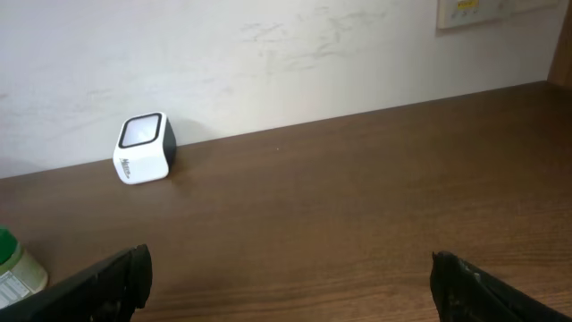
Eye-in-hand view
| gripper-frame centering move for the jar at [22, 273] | 28 centimetres left; 17 centimetres down |
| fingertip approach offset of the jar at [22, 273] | 16 centimetres |
